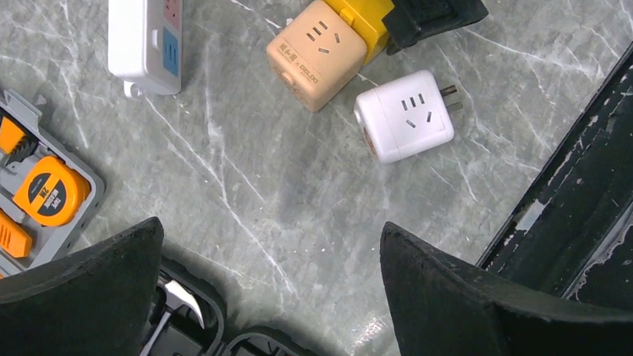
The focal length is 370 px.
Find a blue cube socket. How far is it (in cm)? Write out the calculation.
Location: (171, 52)
Opposite edges: (170, 31), (170, 72)
Size in the image = 72 - 31 = 41 px
Real size ~ 3.4 cm
Distance from the camera = focal length * real size / size in the image = 370 * 3.4 / 41 = 30.7 cm
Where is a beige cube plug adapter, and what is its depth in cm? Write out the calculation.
Location: (317, 48)
Opposite edges: (286, 84), (347, 24)
Size in the image = sqrt((347 - 286)**2 + (84 - 24)**2) = 86 px
Real size ~ 6.2 cm
Distance from the camera = focal length * real size / size in the image = 370 * 6.2 / 86 = 26.7 cm
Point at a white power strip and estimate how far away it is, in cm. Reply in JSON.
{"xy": [143, 0], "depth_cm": 26.7}
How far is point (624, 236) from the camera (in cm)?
29.6
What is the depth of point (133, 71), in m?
0.27
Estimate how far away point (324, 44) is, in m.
0.27
